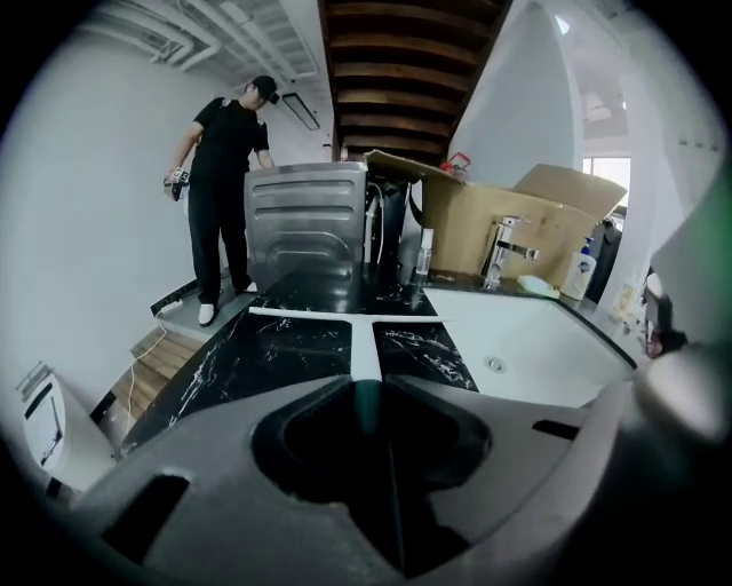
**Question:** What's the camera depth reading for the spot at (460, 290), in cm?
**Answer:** 35.0 centimetres.

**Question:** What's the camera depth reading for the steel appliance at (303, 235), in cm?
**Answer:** 63.7 centimetres.

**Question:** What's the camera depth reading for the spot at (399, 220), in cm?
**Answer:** 191.2 centimetres.

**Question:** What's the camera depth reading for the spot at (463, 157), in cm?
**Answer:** 56.7 centimetres.

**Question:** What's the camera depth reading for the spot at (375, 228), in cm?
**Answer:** 67.3 centimetres.

